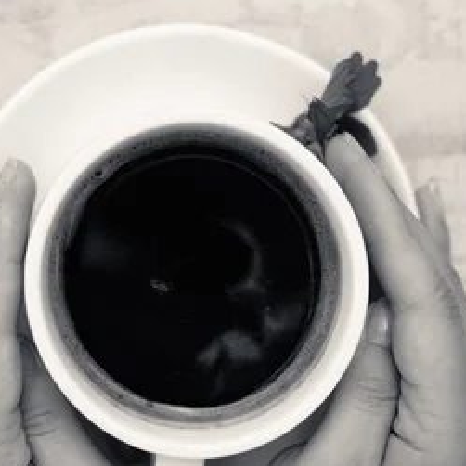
pixel (205, 58) z distance from camera: 527mm
camera range to the white coffee cup: 505mm
depth of the white saucer: 530mm
depth reading for pixel (231, 283): 535mm
Euclidean distance the white coffee cup located at (236, 418) to the white saucer located at (160, 84): 113mm
Euclidean distance pixel (231, 283) to pixel (258, 182): 38mm
pixel (258, 182) camera range: 520mm
camera range to pixel (236, 58): 527mm
